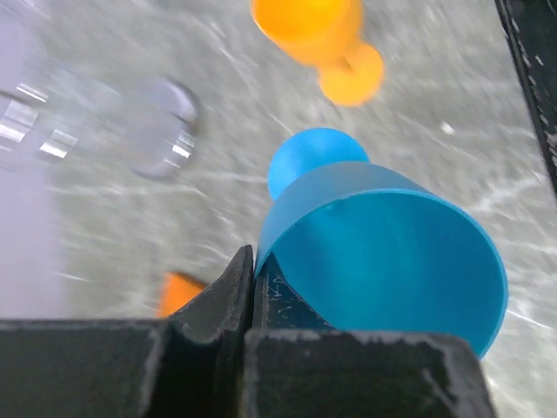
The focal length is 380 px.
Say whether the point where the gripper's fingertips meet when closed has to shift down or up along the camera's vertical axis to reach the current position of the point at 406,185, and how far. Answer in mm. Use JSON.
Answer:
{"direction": "up", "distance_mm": 26}

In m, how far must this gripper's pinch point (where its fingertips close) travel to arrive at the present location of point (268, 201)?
0.332

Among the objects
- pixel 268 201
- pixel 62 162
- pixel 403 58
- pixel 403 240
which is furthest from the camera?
pixel 62 162

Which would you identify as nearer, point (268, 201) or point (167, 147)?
point (268, 201)

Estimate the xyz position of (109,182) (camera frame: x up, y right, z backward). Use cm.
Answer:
(4.3, -27.2, -59.9)

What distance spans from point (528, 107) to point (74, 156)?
65.5 cm

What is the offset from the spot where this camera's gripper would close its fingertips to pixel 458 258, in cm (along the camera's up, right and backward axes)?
(-0.1, 7.7, 0.4)

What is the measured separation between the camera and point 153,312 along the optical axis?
21.56 inches

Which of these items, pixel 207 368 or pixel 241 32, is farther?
pixel 241 32

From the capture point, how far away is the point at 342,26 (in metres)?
0.293

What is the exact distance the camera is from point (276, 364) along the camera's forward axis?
1.26 inches

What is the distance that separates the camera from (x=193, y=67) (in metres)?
0.540

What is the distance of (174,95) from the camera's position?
0.531 metres

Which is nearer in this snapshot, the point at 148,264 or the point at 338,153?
the point at 338,153

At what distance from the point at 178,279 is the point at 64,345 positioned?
495 millimetres

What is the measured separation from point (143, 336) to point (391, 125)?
1.389 feet

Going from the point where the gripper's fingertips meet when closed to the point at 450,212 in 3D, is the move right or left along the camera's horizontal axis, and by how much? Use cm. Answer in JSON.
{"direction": "right", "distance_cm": 7.3}

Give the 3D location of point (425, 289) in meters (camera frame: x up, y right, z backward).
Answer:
(-0.034, 0.062, -0.159)

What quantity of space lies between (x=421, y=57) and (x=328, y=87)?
0.349ft

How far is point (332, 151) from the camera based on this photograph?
255 mm

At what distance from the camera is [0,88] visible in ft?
2.027

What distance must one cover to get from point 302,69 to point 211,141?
15.6 cm

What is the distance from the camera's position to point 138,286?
562 mm

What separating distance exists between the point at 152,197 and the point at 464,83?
0.432m

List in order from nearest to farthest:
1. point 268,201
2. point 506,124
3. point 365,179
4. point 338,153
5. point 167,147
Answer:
point 365,179 < point 338,153 < point 506,124 < point 268,201 < point 167,147

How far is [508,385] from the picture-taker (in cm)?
36.1

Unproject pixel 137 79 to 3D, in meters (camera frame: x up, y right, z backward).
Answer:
(0.203, -0.222, -0.586)
